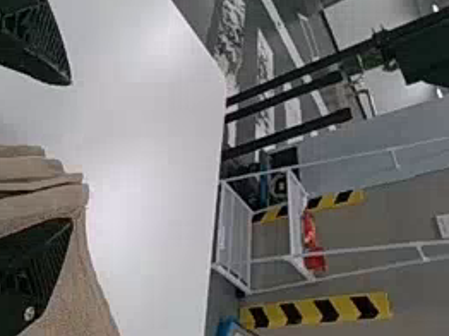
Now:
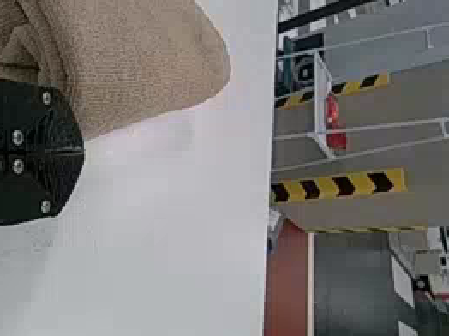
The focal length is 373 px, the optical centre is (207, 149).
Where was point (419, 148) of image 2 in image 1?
[400, 270]
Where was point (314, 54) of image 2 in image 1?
[286, 172]
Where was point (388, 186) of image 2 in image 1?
[373, 312]
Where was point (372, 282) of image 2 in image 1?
out of view
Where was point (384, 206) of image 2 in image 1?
[372, 333]
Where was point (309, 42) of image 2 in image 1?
[285, 155]
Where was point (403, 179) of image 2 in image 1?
[388, 304]
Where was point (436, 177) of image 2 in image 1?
[421, 304]
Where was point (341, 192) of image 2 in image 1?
[324, 318]
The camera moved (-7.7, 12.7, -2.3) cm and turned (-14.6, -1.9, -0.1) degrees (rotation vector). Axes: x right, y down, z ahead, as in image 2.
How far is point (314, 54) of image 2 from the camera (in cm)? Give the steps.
Same point in image 1: (286, 172)
Lens distortion: small
Corrected for the turn = (286, 172) rotated by (14.6, 1.9, 0.1) degrees = (301, 76)
Shift in y = 76 - 54 = 22 px
Pixels from centre = 76 - 149 = -73 px
Depth = (focal length * move down - pixels from centre * move ahead) / shift = (373 * 12.7 - (-73) * (-2.3)) / 22 = (4737.1 - 167.9) / 22 = 4569.2 / 22 = 207.7 cm
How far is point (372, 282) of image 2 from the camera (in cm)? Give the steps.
Same point in image 1: out of view, so can't triangulate
Depth by eye ≈ 456.5 cm
